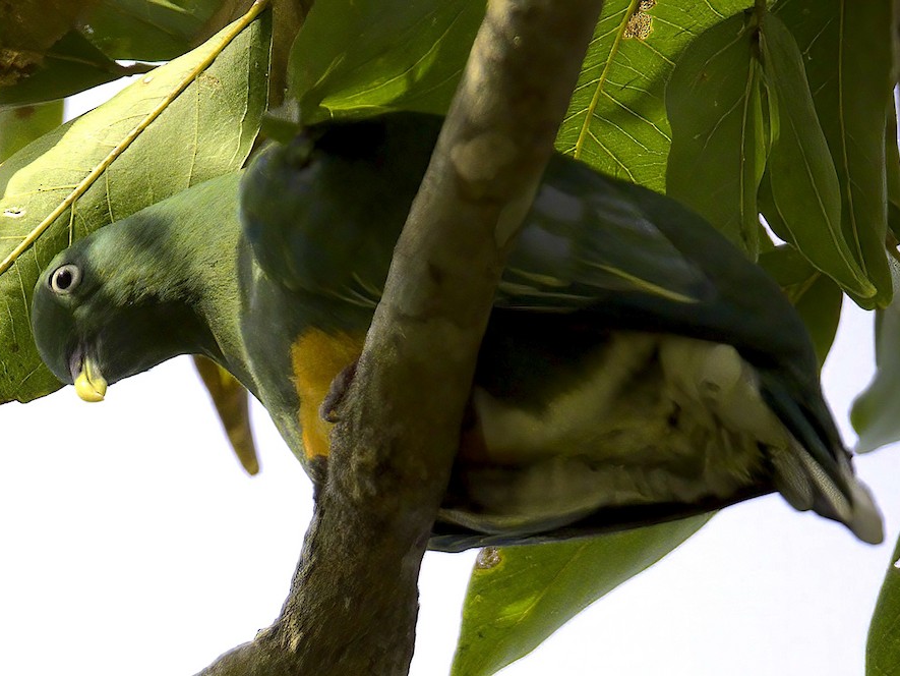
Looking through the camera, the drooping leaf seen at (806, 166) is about 443 mm away.
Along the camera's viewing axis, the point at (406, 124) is 451 mm out.
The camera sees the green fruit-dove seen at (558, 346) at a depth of 422 mm.
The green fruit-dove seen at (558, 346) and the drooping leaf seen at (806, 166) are 75 mm apart.
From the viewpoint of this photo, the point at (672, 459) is 428 mm away.
